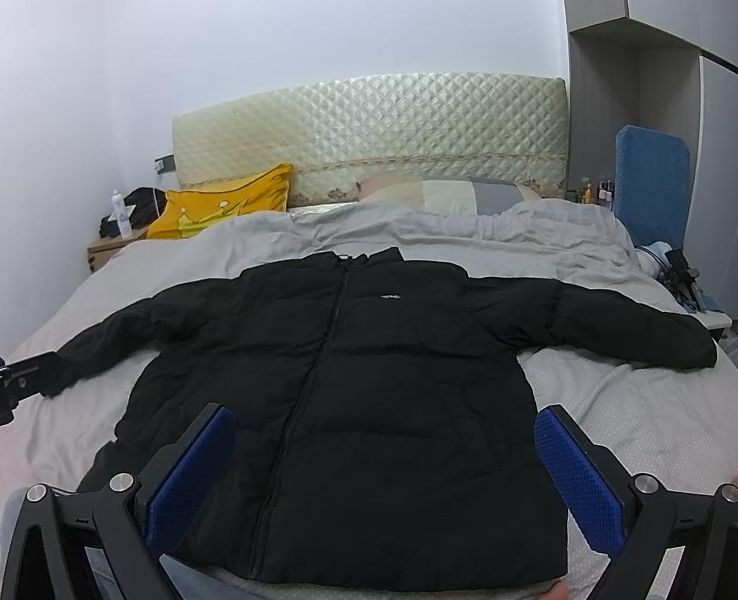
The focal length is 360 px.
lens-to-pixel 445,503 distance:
28.0 cm
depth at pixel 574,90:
109.4 cm
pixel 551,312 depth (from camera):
49.8 cm
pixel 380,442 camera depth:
35.1 cm
